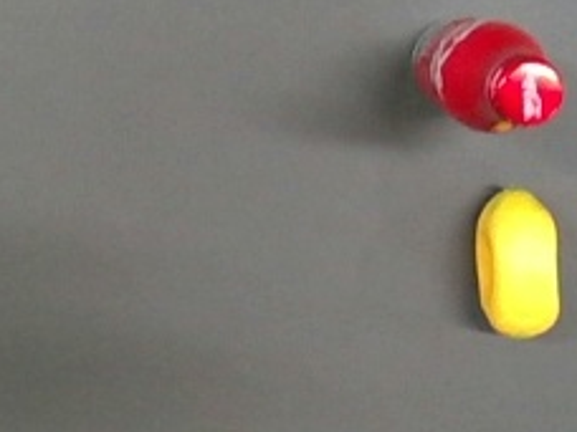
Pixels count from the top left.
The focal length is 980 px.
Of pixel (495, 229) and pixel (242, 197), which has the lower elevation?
pixel (242, 197)
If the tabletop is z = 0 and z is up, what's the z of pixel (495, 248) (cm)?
3.6
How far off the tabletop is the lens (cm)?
55.7
